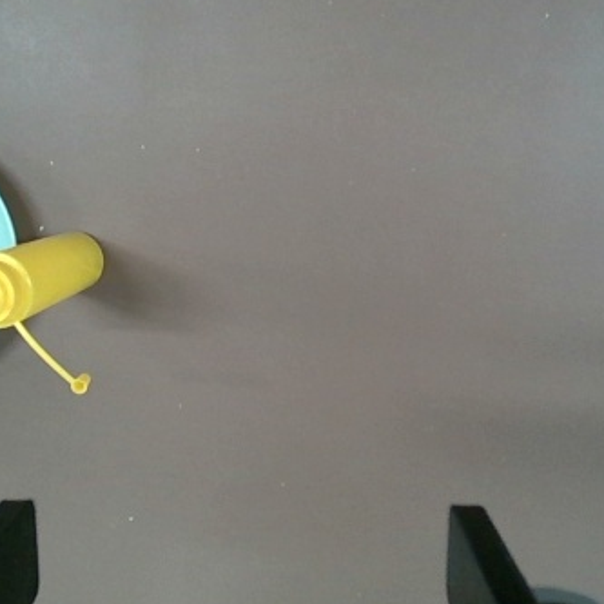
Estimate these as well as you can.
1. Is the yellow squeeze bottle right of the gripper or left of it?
left
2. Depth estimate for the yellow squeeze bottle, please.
40.5 centimeters
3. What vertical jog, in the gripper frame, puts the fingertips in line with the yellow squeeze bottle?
up 1.8 centimeters
